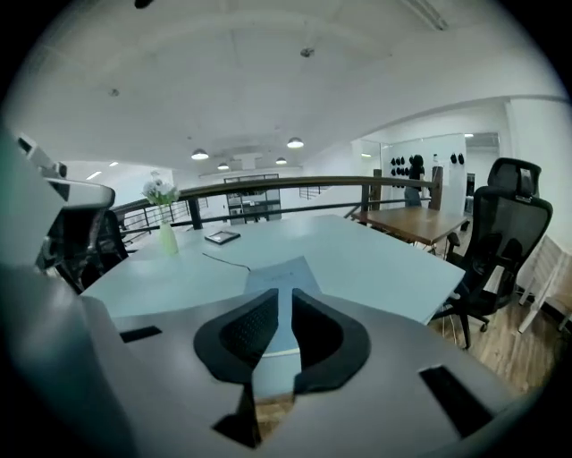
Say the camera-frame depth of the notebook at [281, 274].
Roughly 33.5cm.

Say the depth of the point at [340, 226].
Roughly 66.0cm.

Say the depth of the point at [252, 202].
Roughly 745.3cm.

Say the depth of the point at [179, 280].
Roughly 30.7cm.

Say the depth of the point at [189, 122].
Roughly 290.2cm.

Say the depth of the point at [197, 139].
Roughly 394.5cm.

